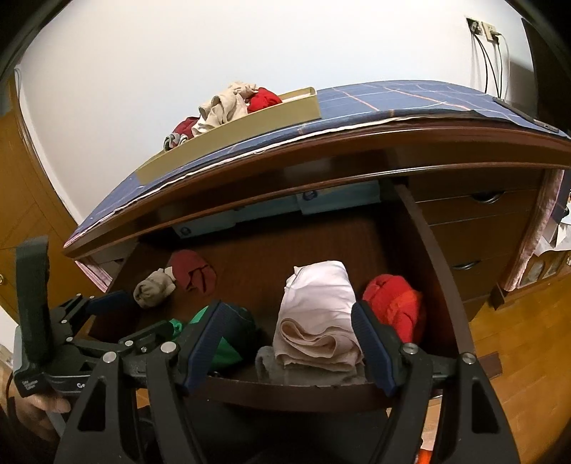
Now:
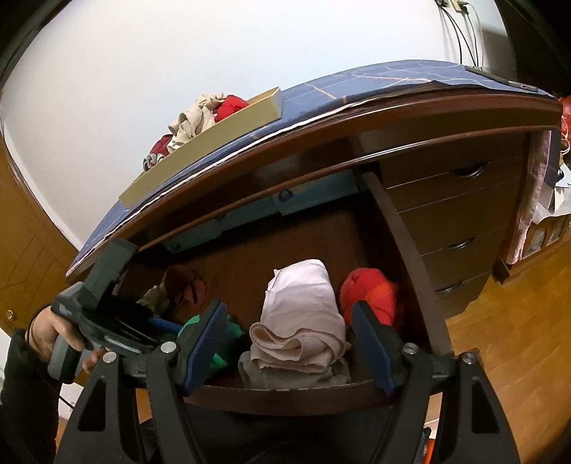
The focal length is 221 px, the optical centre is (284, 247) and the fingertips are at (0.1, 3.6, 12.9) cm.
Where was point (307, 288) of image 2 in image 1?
[329, 289]
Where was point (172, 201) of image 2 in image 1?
[199, 183]
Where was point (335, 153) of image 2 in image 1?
[364, 162]
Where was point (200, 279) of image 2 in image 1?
[211, 267]
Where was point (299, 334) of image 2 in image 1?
[328, 332]
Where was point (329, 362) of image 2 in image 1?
[356, 361]
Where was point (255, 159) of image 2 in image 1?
[298, 153]
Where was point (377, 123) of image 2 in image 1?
[415, 140]
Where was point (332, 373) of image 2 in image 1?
[356, 373]
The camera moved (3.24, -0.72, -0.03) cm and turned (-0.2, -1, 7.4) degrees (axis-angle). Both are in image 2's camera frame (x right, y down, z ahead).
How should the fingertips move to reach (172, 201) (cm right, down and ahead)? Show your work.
In image 1: (199, 183)
Lens distortion: too large to triangulate
Depth ~ 24.4 cm
Right of the camera ~ -13.9 cm
Down from the camera ~ -5.7 cm
Offset = (right, down, depth) - fingertips = (-13.9, -5.7, 24.4) - (0.1, 3.6, 12.9) = (-14.0, -9.3, 11.5) cm
Between the fingers? no
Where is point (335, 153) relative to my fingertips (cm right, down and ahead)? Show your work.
In image 1: (364, 162)
Lens distortion: too large to triangulate
Depth ~ 19.6 cm
Right of the camera ~ 4.9 cm
Down from the camera ~ -9.0 cm
Offset = (right, down, depth) - fingertips = (4.9, -9.0, 19.6) - (0.1, 3.6, 12.9) = (4.8, -12.6, 6.7) cm
Between the fingers? no
